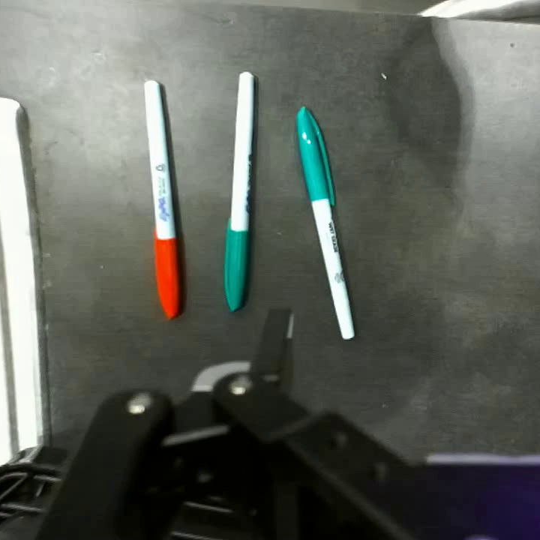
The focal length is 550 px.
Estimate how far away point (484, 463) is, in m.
0.095
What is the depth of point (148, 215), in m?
0.341
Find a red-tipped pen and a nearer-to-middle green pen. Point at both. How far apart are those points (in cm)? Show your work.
Red-tipped pen: pixel (163, 198), depth ~ 32.9 cm
Nearer-to-middle green pen: pixel (325, 226), depth ~ 33.2 cm
Gap across the image ~ 9.8 cm
Depth gap = 33.2 - 32.9 = 0.3 cm
Straight-line distance = sqrt(gap across the image**2 + depth gap**2) = sqrt(9.8**2 + 0.3**2) = 9.8 cm
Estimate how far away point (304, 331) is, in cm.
35.7
